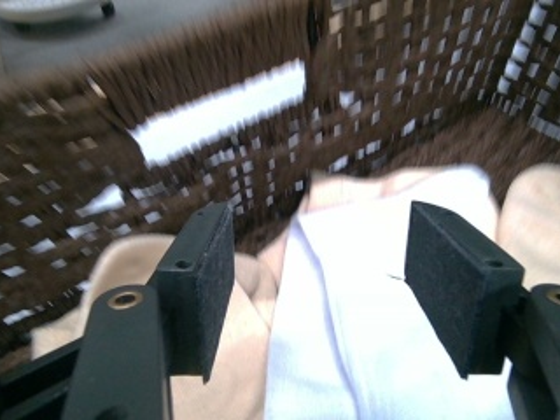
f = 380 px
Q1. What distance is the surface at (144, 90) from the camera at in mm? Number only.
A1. 129

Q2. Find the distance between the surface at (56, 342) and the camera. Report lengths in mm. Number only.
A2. 157

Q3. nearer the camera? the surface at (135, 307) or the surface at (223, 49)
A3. surface at (135, 307)

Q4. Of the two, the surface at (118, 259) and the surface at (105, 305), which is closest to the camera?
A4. surface at (105, 305)

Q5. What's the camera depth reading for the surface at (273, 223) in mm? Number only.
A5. 206

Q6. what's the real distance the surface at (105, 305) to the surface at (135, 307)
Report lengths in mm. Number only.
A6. 6

